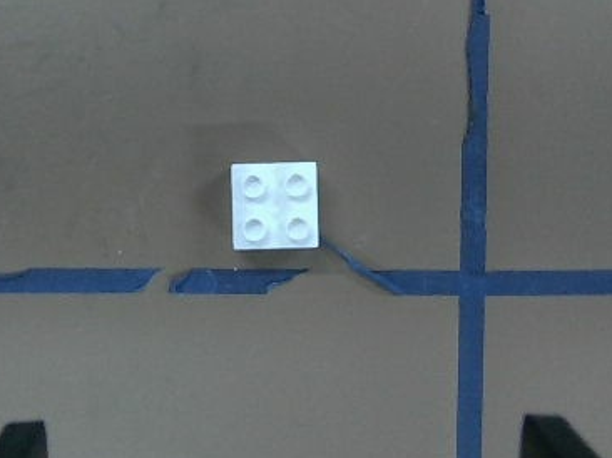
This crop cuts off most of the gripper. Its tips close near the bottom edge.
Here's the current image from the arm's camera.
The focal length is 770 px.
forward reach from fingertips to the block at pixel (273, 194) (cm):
12.6
